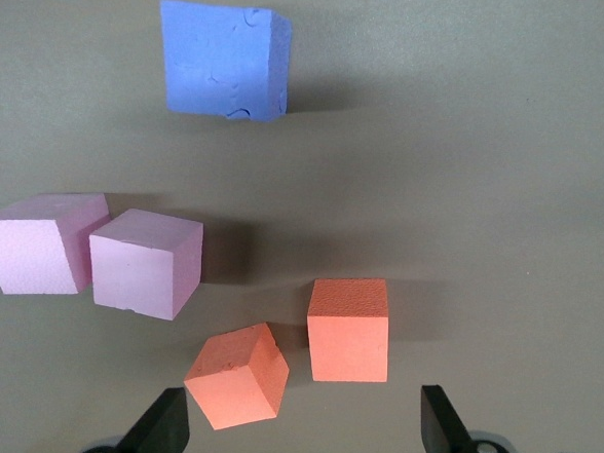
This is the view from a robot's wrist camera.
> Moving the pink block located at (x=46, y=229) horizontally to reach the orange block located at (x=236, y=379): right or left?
right
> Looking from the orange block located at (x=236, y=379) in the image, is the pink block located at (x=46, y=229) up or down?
up
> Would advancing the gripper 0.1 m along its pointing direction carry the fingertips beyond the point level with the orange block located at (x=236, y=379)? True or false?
false
